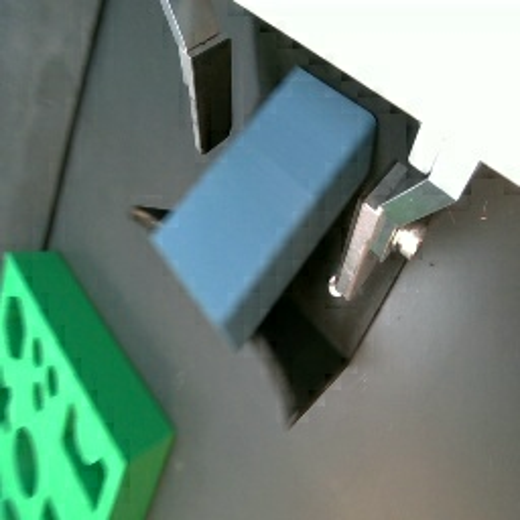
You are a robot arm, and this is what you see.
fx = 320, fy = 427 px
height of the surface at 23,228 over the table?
about 2.3 centimeters
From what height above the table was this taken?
about 18.8 centimeters
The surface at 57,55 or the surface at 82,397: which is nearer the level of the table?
the surface at 57,55
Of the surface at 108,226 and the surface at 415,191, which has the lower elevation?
the surface at 108,226
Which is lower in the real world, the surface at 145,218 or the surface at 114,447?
the surface at 114,447
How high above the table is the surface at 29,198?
about 2.3 centimeters
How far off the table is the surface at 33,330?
about 5.0 centimeters
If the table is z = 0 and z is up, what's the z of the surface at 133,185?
about 0.0 centimeters
